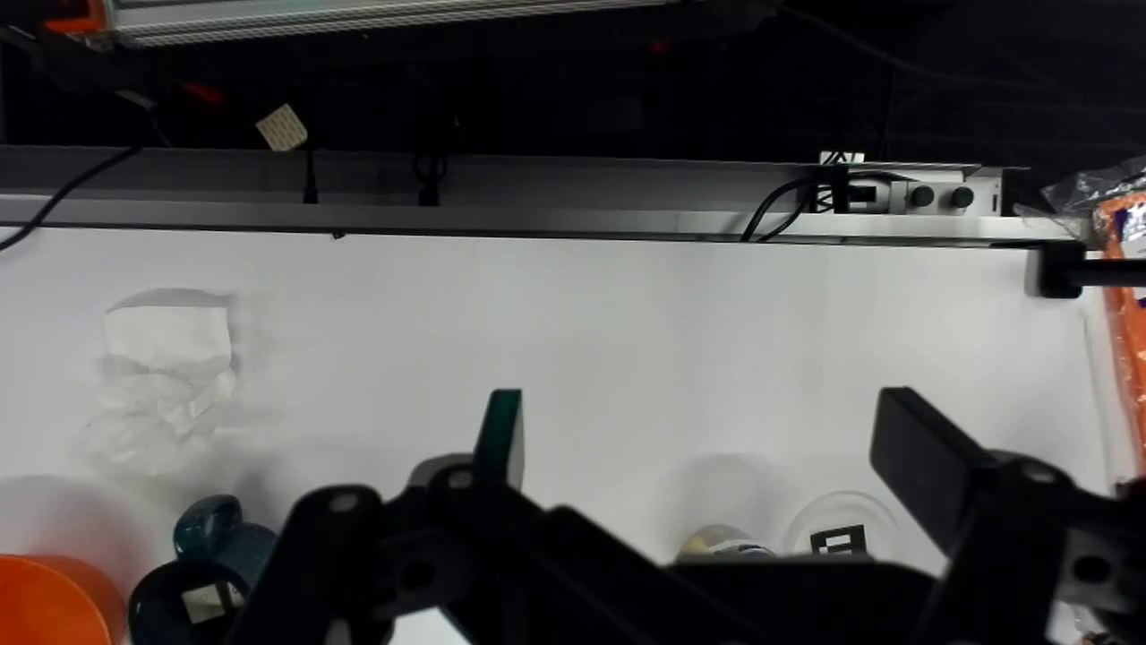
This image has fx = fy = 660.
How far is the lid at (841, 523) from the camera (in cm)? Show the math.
Actual span ≈ 10.4 cm
Edge pixels: (792, 521), (897, 526)
Span in pixels = √((897 - 792)² + (526 - 521)²) = 105 px
Depth = focal length · actual span / span in pixels = 660 · 10.4 / 105 = 65.4 cm
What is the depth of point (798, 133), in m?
1.457
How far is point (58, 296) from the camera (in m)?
0.587
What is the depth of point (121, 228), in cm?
58.4
